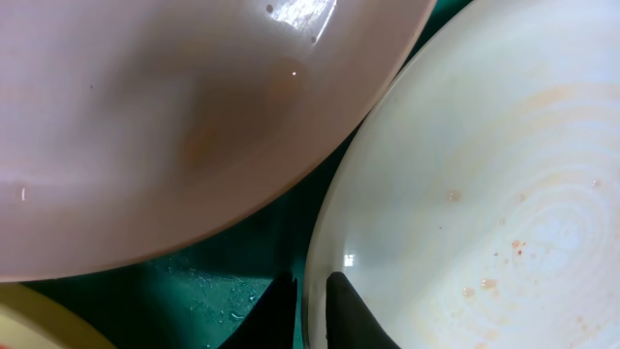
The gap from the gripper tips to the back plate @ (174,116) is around 0.062 meters.
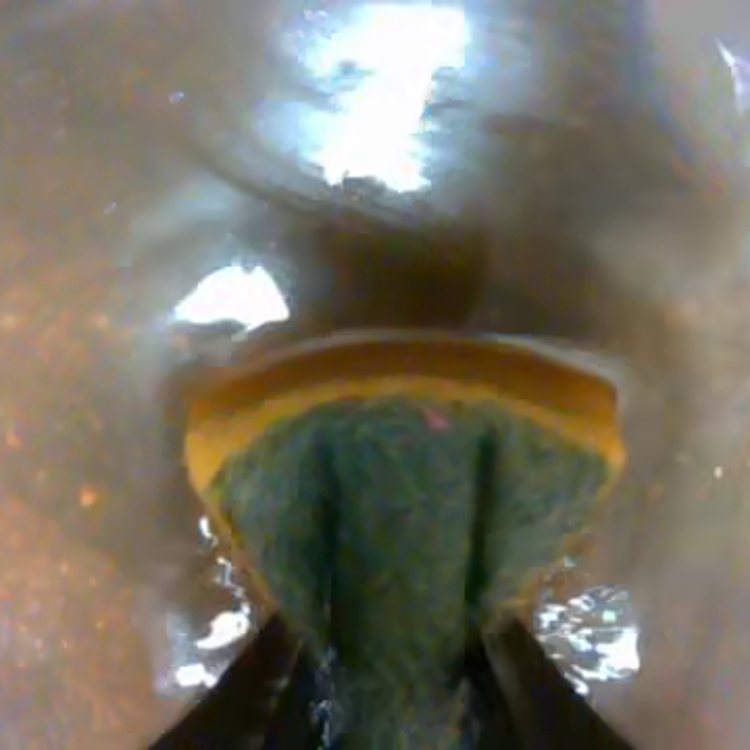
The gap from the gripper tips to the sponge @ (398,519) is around 0.025 meters.
